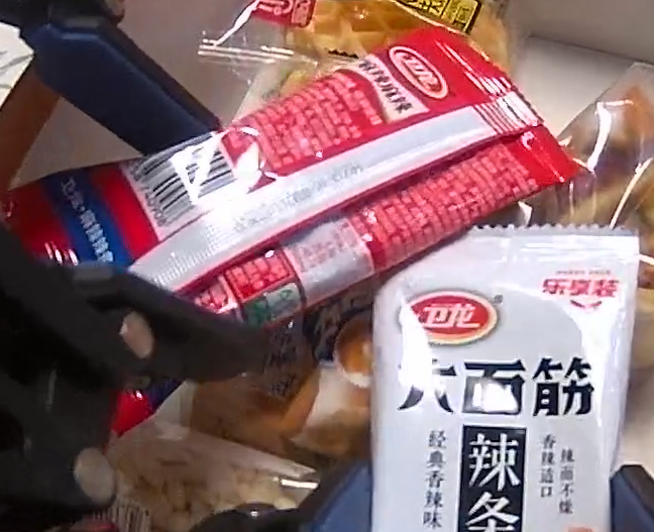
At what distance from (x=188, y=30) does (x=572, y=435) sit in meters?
0.172

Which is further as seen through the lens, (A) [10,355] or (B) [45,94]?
(B) [45,94]

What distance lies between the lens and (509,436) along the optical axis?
0.140m

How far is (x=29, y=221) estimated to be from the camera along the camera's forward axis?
16.1 centimetres

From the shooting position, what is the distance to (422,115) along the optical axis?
0.595ft

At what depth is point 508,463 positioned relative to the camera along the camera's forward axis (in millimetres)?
137

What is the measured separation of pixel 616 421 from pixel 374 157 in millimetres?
80

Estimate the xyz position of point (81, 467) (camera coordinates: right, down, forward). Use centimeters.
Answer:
(-3.1, 2.4, 8.8)

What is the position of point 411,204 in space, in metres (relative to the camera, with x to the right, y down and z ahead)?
(0.019, -0.014, 0.172)

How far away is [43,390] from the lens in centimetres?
8.9

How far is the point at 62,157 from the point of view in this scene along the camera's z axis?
0.596 feet

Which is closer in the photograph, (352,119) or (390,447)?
(390,447)

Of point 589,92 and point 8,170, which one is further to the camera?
point 589,92

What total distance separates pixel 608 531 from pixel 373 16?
0.182m

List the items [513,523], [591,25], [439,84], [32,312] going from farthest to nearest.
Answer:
[591,25], [439,84], [513,523], [32,312]

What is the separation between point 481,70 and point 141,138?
0.089 meters

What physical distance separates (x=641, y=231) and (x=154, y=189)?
132mm

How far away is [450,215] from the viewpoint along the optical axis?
17.3 cm

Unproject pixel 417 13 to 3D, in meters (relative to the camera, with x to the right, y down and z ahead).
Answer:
(0.028, -0.087, 0.249)

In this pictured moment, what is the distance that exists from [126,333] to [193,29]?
15.7 cm

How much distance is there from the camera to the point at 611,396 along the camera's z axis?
0.453ft

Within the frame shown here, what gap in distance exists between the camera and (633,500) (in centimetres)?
11.1

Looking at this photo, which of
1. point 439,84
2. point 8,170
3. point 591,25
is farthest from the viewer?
point 591,25
